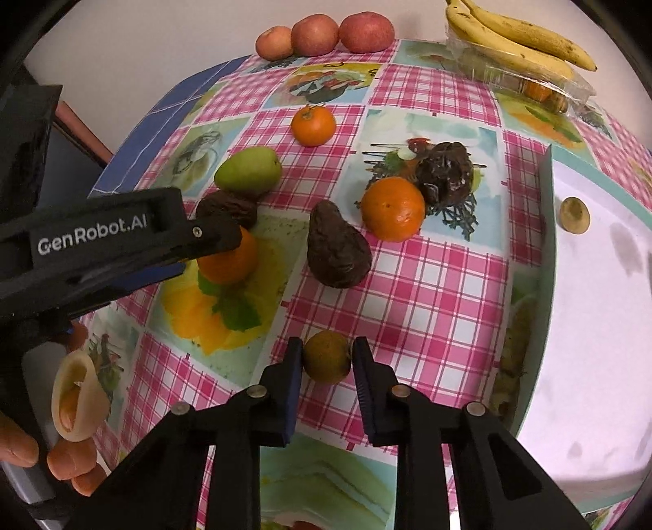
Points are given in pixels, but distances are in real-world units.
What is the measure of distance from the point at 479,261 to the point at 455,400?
0.258ft

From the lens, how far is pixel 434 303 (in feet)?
0.41

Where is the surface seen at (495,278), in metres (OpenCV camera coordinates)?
(0.098, -0.001, 0.119)

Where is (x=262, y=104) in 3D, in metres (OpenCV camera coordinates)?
(-0.071, -0.199, 0.227)

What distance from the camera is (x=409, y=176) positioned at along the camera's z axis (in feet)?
0.50

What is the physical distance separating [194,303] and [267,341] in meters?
0.07

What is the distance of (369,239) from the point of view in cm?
14.6

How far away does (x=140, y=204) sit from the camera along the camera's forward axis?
5.6cm

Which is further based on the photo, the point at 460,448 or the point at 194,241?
the point at 194,241

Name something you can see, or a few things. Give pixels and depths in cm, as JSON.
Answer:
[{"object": "small brownish fruit", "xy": [327, 356], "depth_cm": 10.5}]

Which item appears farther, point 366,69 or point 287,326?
point 366,69

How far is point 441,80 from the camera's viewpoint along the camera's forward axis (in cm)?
18.1

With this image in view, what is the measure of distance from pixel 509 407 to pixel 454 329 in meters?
0.06

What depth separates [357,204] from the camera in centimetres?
15.6

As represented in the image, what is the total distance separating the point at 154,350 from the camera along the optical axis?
160mm

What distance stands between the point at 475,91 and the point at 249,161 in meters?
0.23

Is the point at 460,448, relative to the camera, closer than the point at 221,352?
Yes

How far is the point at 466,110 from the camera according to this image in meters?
0.15
